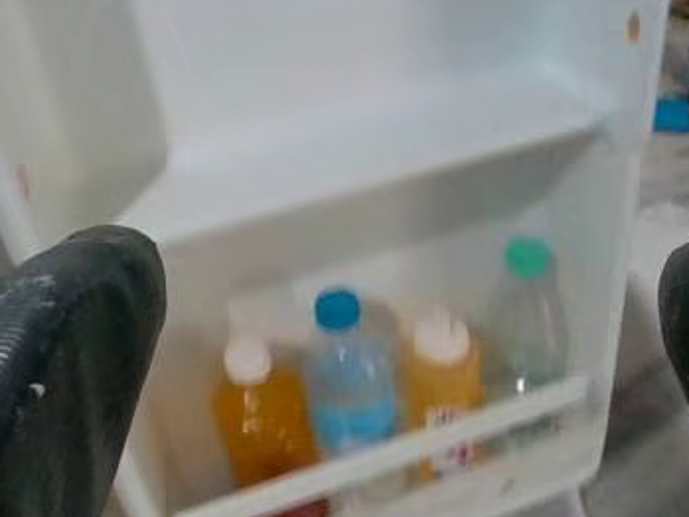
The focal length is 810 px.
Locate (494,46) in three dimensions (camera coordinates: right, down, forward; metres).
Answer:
(0.091, -0.129, 0.483)

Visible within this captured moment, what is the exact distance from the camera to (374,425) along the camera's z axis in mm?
574

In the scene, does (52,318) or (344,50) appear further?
(344,50)

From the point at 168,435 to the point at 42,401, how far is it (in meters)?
0.527

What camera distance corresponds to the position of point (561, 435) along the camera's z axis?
62.2 cm

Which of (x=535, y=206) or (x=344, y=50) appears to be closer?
(x=344, y=50)

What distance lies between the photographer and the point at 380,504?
609 mm

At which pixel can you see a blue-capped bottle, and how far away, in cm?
[350, 383], 55.9 cm

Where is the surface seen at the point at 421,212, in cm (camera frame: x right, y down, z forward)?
(5.1, -3.1, 53.5)

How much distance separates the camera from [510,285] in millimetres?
580

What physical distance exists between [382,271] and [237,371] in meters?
0.119

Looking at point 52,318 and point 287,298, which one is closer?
point 52,318

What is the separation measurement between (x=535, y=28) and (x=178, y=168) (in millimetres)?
232

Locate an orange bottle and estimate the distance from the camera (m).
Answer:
(253, 415), 0.558 m

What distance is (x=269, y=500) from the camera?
560mm

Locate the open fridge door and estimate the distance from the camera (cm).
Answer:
[376, 150], 46.0 cm

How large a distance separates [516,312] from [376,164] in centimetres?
20.0

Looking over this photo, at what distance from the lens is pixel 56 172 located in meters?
0.420

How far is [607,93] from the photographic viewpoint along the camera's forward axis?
47.4 cm

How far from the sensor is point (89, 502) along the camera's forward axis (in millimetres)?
79

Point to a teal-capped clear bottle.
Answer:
[524,328]
